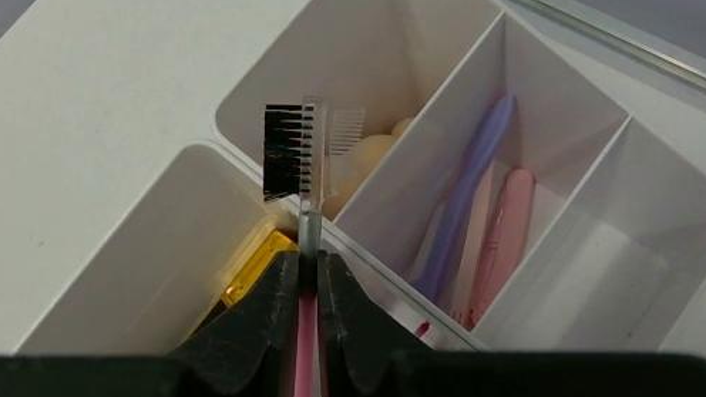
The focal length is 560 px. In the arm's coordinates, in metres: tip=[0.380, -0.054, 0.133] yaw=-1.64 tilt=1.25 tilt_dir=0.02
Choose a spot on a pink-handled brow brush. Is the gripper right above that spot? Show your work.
Pink-handled brow brush: pixel (306, 155)
Where the gripper would land: (306, 266)
Offset right in the picture: about 0.008 m
Offset up in the picture: about 0.020 m
Picture right, in the arm's axes = (cos(yaw), sin(yaw)) = (cos(-1.64), sin(-1.64)) = (-0.069, -0.998)
Picture up, in the arm's axes = (-sin(yaw), cos(yaw)) = (0.998, -0.069)
Move = offset right * picture right + offset up * picture up = 0.008 * (-0.069, -0.998) + 0.020 * (0.998, -0.069) = (0.019, -0.009) m
Target = tip + move = (0.380, -0.054) + (0.019, -0.009) = (0.399, -0.063) m
Length of the move = sqrt(0.019^2 + (-0.009)^2) = 0.021 m
Lined up (within 0.02 m)? 0.021 >= 0.02, so no
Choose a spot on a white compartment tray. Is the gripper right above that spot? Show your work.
White compartment tray: pixel (283, 34)
Where the gripper would land: (306, 266)
Offset right in the picture: about -0.007 m
Offset up in the picture: about 0.076 m
Picture right, in the arm's axes = (cos(yaw), sin(yaw)) = (cos(-1.64), sin(-1.64)) = (-0.069, -0.998)
Picture up, in the arm's axes = (-sin(yaw), cos(yaw)) = (0.998, -0.069)
Move = offset right * picture right + offset up * picture up = -0.007 * (-0.069, -0.998) + 0.076 * (0.998, -0.069) = (0.076, 0.002) m
Target = tip + move = (0.380, -0.054) + (0.076, 0.002) = (0.456, -0.052) m
Length of the move = sqrt(0.076^2 + 0.002^2) = 0.076 m
Lined up (within 0.02 m)? 0.076 >= 0.02, so no
